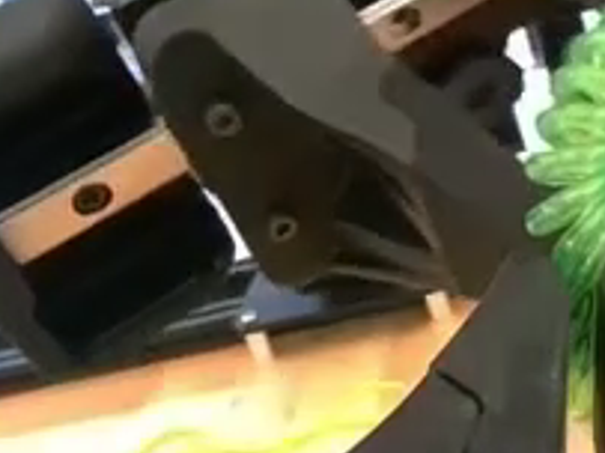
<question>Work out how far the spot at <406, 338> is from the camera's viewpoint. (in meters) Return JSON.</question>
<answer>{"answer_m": 0.533}</answer>
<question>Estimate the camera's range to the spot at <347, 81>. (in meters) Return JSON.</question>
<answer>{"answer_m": 0.142}</answer>
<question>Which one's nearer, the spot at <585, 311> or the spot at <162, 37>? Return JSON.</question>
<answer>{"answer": "spot at <585, 311>"}</answer>
